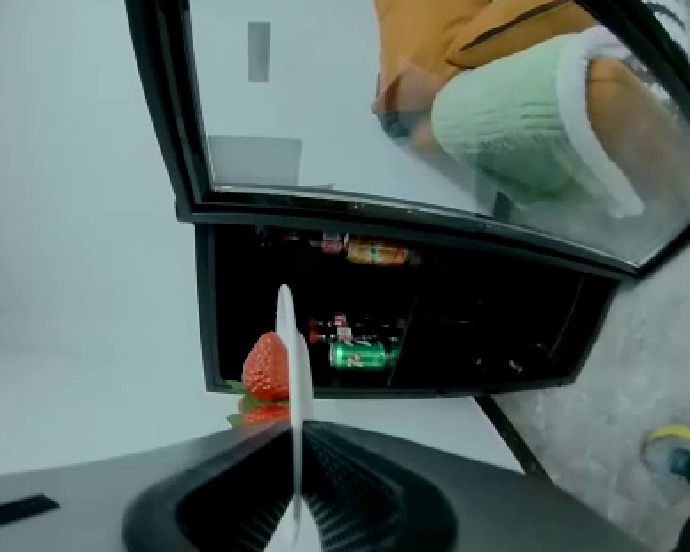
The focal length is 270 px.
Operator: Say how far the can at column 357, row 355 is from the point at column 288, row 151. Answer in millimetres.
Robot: 420 mm
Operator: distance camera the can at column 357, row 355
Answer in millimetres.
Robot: 559 mm
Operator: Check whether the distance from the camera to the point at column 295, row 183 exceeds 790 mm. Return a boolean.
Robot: False
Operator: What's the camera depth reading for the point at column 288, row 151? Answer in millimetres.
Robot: 301 mm
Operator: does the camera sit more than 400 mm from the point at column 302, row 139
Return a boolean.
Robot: False
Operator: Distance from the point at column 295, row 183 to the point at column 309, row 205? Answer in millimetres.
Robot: 34 mm
